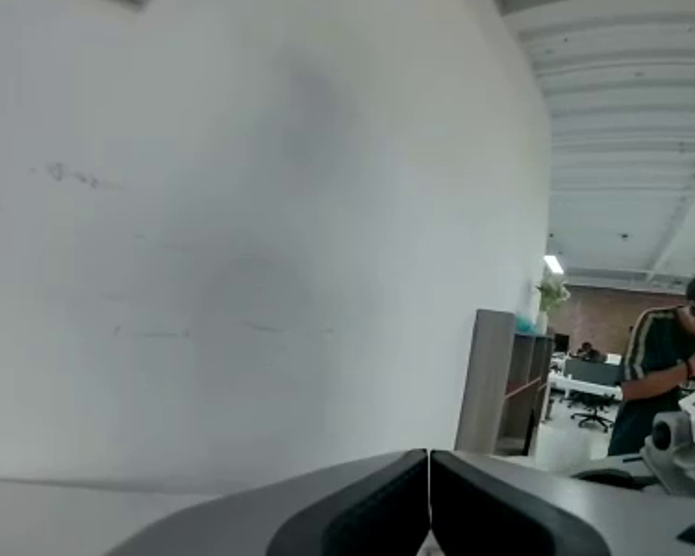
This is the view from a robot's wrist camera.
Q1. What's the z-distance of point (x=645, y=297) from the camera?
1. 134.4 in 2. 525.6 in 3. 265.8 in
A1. 1

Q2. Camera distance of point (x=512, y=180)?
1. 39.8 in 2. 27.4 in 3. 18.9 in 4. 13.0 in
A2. 1

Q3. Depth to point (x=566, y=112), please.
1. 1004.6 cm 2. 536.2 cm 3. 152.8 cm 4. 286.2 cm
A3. 3

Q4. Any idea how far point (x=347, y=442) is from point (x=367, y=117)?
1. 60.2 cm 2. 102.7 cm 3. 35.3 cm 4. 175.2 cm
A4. 1

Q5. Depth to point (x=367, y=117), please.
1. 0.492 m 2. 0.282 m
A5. 1

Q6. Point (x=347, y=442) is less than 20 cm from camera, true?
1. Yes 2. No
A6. 2

